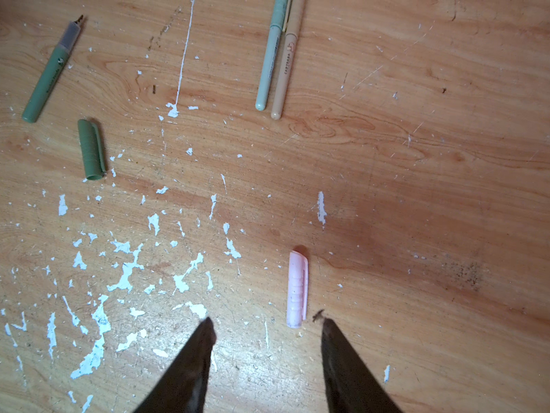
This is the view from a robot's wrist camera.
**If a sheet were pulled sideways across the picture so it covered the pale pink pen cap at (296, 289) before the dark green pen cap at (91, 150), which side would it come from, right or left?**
Right

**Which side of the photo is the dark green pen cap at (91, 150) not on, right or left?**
Right

